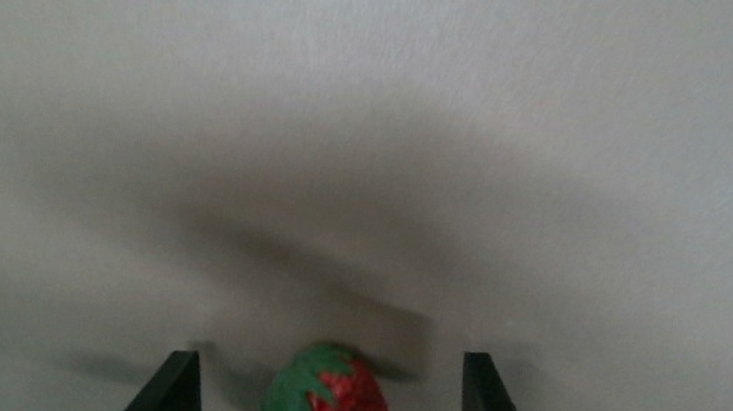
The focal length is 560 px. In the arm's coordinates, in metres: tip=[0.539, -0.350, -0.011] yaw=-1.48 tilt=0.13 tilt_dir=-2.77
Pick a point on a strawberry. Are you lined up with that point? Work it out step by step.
Strawberry: at (325, 407)
Spot straight below the gripper: (331, 373)
Offset right in the image ≈ -0.001 m
Offset up in the image ≈ 0.006 m (as if seen from straight overhead; perspective puts the point's pixel below the landing spot)
Image right, in the arm's axes = (cos(yaw), sin(yaw)) = (cos(-1.48), sin(-1.48)) = (0.091, -0.996)
Image up, in the arm's axes = (-sin(yaw), cos(yaw)) = (0.996, 0.091)
Move = offset right * image right + offset up * image up = -0.001 * (0.091, -0.996) + 0.006 * (0.996, 0.091) = (0.006, 0.002) m
Target = tip + move = (0.539, -0.350) + (0.006, 0.002) = (0.545, -0.348) m
Length of the move = sqrt(0.006^2 + 0.002^2) = 0.006 m
Lined up (within 0.02 m)? 0.006 < 0.02, so yes
